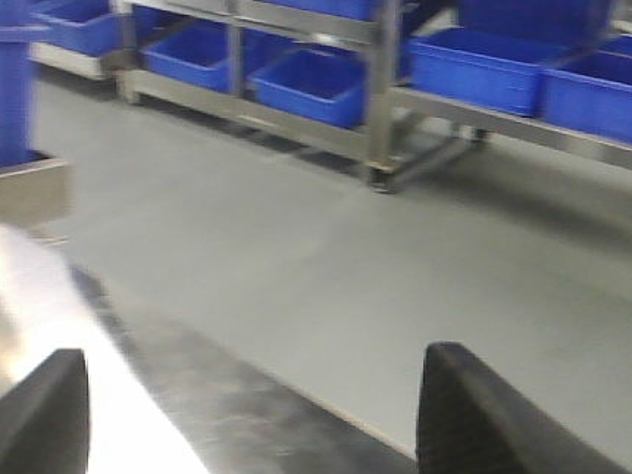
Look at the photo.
Input: Now find how far the point at 138,384 is from the point at 309,208. I need it in metres.
Output: About 1.98 m, straight-line.
Input: Is the point at 138,384 further away from the camera than the point at 138,202? Write 1 for yes and 0 for no.
Output: 0
Input: Give me the depth of the point at 487,306. I need it in metres.
Output: 2.01 m, roughly.
Input: depth of the point at 557,314
I need it in metres.
Output: Roughly 2.00 m from the viewpoint.
Input: How far into the scene is the point at 378,31, counting from the camera, in metres?
Output: About 2.36 m.
Input: Distance from the point at 138,202 to the point at 557,314, in metres?
Output: approx 1.35 m
Input: If you measured straight from the point at 487,306 to the point at 256,426 with a ruler, what would you get, in metres?
Output: Just about 1.62 m.
Input: Let me know the depth of the point at 309,208. I need it in metres.
Output: About 2.45 m from the camera.
